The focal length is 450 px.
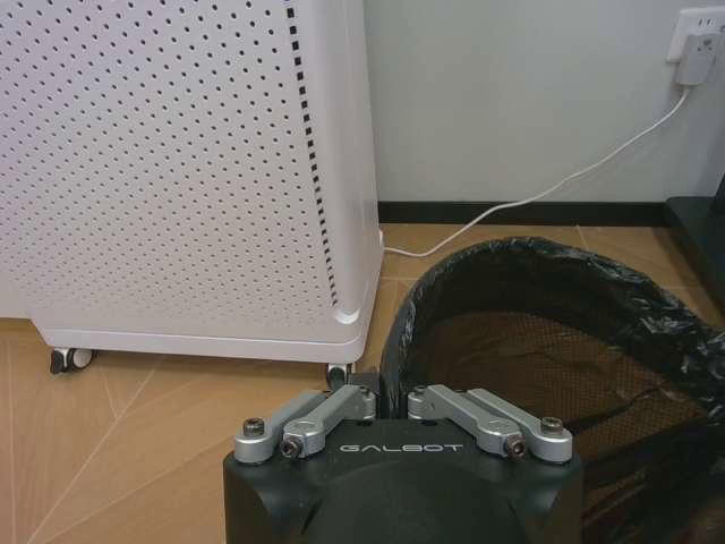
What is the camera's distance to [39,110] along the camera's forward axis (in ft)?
1.659

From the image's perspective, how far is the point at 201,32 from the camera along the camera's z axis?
431 millimetres

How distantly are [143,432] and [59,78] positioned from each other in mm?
492

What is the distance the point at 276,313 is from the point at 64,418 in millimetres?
403

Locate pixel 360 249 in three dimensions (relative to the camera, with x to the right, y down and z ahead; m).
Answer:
(-0.006, -0.039, 0.643)

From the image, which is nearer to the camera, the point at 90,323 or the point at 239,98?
the point at 239,98

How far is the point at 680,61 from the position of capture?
82.1 centimetres

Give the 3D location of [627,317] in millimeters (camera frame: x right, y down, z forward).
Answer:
(165, 26, 280)

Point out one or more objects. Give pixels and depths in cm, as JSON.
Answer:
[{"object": "bin", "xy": [532, 266], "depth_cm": 28.0}]

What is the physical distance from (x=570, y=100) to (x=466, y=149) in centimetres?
22.7

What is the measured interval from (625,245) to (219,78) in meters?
0.901

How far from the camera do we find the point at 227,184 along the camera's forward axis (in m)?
0.525

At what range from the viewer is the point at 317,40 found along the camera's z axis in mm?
437

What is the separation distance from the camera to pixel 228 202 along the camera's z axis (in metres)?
0.540

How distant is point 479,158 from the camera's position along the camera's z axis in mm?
1007

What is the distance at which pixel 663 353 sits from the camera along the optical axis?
0.273 metres

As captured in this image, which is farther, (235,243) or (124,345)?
(124,345)

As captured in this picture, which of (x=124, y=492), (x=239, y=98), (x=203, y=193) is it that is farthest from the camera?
(x=124, y=492)
